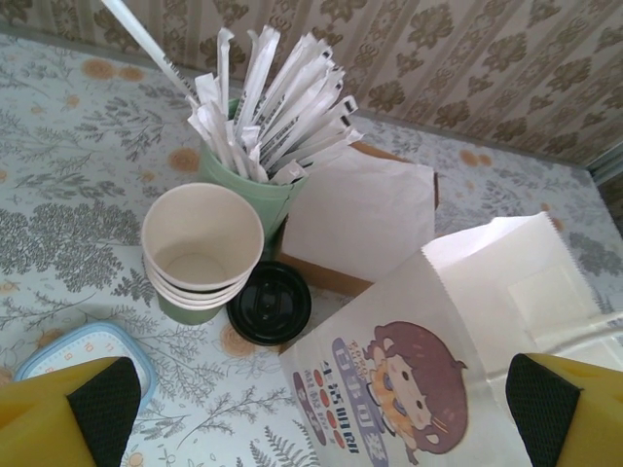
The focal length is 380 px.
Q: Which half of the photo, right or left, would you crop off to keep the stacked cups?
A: right
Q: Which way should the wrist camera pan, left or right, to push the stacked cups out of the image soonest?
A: right
